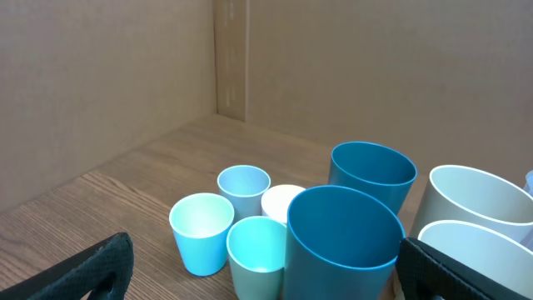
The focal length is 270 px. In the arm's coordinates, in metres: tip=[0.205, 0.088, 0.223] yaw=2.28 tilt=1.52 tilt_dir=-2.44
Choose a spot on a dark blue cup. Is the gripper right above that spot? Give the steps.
Dark blue cup: at (371, 169)
Where the gripper would land: below the image
Error right in the image ≈ 0.139 m
Error up in the image ≈ 0.219 m
Image right, in the arm's axes = (cos(yaw), sin(yaw)) = (cos(2.28), sin(2.28)) = (-0.651, 0.759)
Image up, in the arm's axes = (-sin(yaw), cos(yaw)) = (-0.759, -0.651)
Move = error right * image right + error up * image up = 0.139 * (-0.651, 0.759) + 0.219 * (-0.759, -0.651) = (-0.257, -0.037) m
New position = tip + move = (0.205, 0.088) + (-0.257, -0.037) = (-0.052, 0.051) m
Distance to move = sqrt((-0.257)^2 + (-0.037)^2) = 0.260 m
Lined up (within 0.02 m)? 0.260 >= 0.02, so no
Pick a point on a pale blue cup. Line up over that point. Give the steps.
Pale blue cup: at (243, 180)
Where the gripper would land: below the image
Error right in the image ≈ -0.024 m
Error up in the image ≈ 0.285 m
Image right, in the arm's axes = (cos(yaw), sin(yaw)) = (cos(2.28), sin(2.28)) = (-0.651, 0.759)
Image up, in the arm's axes = (-sin(yaw), cos(yaw)) = (-0.759, -0.651)
Move = error right * image right + error up * image up = -0.024 * (-0.651, 0.759) + 0.285 * (-0.759, -0.651) = (-0.201, -0.204) m
New position = tip + move = (0.205, 0.088) + (-0.201, -0.204) = (0.004, -0.116) m
Distance to move = sqrt((-0.201)^2 + (-0.204)^2) = 0.286 m
Lined up before moving (within 0.02 m)? 0.286 >= 0.02, so no
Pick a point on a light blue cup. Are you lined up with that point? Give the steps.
Light blue cup: at (202, 212)
Where the gripper would land: below the image
Error right in the image ≈ -0.072 m
Error up in the image ≈ 0.209 m
Image right, in the arm's axes = (cos(yaw), sin(yaw)) = (cos(2.28), sin(2.28)) = (-0.651, 0.759)
Image up, in the arm's axes = (-sin(yaw), cos(yaw)) = (-0.759, -0.651)
Move = error right * image right + error up * image up = -0.072 * (-0.651, 0.759) + 0.209 * (-0.759, -0.651) = (-0.112, -0.191) m
New position = tip + move = (0.205, 0.088) + (-0.112, -0.191) = (0.093, -0.103) m
Distance to move = sqrt((-0.112)^2 + (-0.191)^2) = 0.221 m
Lined up (within 0.02 m)? 0.221 >= 0.02, so no
